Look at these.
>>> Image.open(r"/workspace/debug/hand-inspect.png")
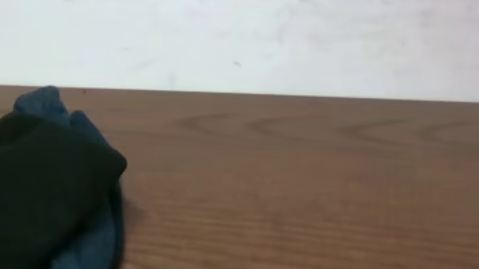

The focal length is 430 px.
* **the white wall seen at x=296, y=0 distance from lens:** 57.2 centimeters
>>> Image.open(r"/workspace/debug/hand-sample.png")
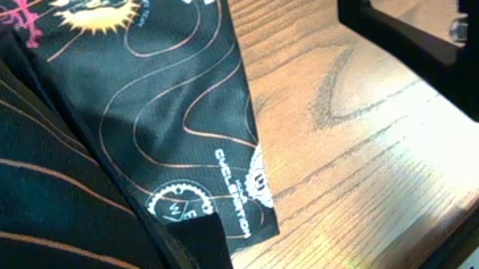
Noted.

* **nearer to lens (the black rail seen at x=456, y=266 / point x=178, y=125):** Point x=178, y=125
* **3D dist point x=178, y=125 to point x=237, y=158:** 4.2 centimeters
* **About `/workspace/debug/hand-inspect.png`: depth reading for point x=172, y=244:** 34.3 centimeters
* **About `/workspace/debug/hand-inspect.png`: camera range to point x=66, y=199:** 25.2 centimeters
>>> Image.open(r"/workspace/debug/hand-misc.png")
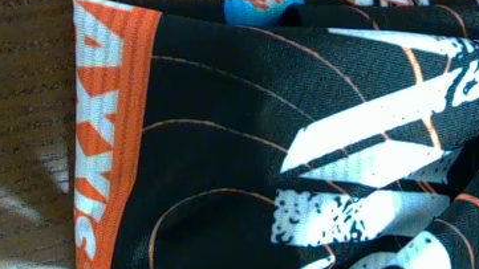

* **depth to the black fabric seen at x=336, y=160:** 9.1 centimeters
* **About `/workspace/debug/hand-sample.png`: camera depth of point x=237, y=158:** 24.4 centimeters
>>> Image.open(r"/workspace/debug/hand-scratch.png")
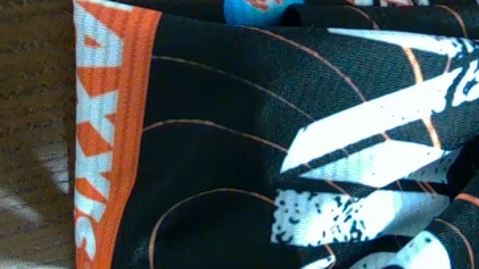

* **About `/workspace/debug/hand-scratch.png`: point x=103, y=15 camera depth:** 7.3 centimeters
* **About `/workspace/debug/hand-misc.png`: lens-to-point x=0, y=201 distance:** 8.7 centimeters
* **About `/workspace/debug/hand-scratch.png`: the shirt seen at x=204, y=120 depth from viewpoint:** 8.2 centimeters
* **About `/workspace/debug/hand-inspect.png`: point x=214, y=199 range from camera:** 40.2 centimeters
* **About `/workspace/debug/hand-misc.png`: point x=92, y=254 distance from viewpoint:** 8.6 centimeters
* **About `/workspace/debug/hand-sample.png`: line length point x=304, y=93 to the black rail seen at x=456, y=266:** 21.3 centimeters
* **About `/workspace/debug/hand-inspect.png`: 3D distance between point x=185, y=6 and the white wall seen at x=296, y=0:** 14.3 centimeters
